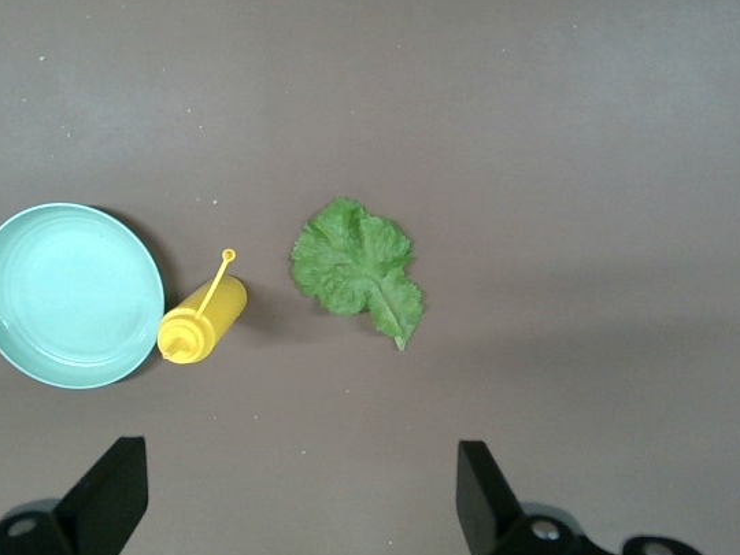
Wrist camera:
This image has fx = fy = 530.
The yellow squeeze bottle lies, in relation to the lettuce leaf, on the left side of it in the image.
Gripper direction (vertical, image) to get away from the lettuce leaf: down.
